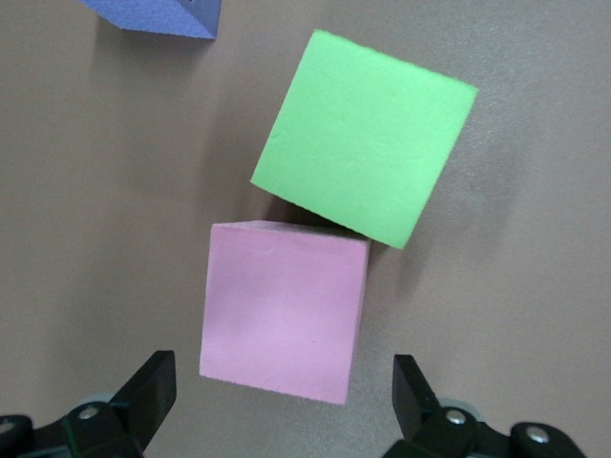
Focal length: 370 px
Which direction, right or left, is a sideways-moving arm going if it passes over the purple block at (157,14) before the pink block at (284,310)?
1: right
2: left
Answer: 1
With y measured upward from the image's bottom edge, which of the purple block at (157,14) or the pink block at (284,310) comes first when sorting by y ascending?
1: the pink block
2: the purple block
Answer: 1
To look directly at the purple block at (157,14), should a person sharing the camera's viewpoint turn right or left?
1: right
2: left
Answer: 2
